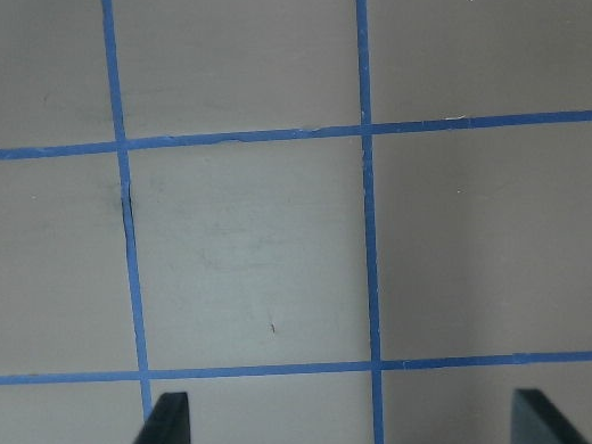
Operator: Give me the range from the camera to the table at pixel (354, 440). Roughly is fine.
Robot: 55 cm.
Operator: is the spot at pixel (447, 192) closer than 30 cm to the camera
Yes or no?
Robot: No.
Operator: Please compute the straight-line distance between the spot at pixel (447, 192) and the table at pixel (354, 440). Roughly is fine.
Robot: 27 cm.
